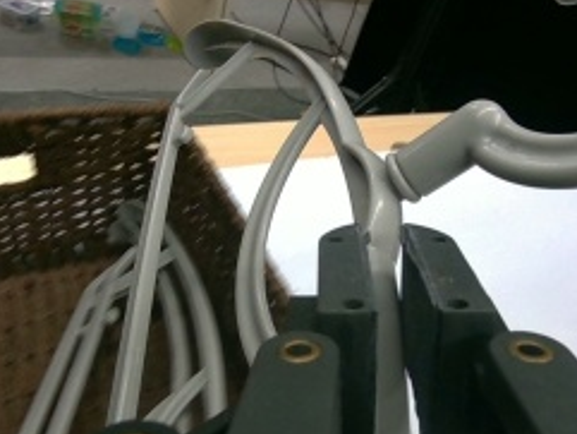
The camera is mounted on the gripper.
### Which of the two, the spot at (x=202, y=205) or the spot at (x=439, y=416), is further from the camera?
the spot at (x=202, y=205)

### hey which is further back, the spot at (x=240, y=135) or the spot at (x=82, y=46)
the spot at (x=82, y=46)

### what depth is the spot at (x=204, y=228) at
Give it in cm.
34.4 centimetres

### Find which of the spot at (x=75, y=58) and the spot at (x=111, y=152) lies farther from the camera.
the spot at (x=75, y=58)

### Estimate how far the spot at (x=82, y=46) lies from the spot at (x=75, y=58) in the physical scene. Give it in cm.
9.1 centimetres

